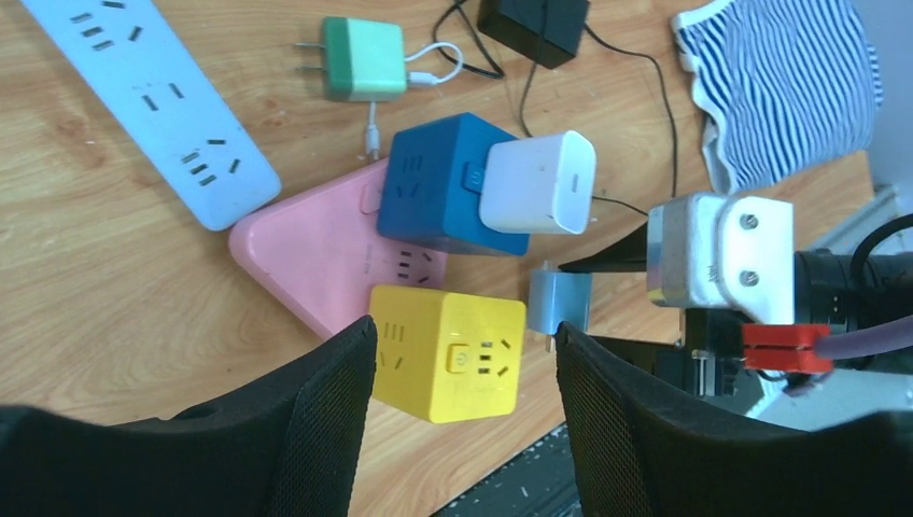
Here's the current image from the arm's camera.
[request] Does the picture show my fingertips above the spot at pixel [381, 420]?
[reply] yes
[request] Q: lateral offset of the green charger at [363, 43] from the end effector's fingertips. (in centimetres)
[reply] left: 6.0 cm
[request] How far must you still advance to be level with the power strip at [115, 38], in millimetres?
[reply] 125 mm
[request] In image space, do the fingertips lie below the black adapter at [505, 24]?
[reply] yes
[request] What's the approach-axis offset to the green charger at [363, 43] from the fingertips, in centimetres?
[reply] 17.8 cm
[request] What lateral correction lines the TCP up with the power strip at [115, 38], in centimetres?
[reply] left: 15.9 cm
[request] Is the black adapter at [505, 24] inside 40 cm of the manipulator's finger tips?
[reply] yes
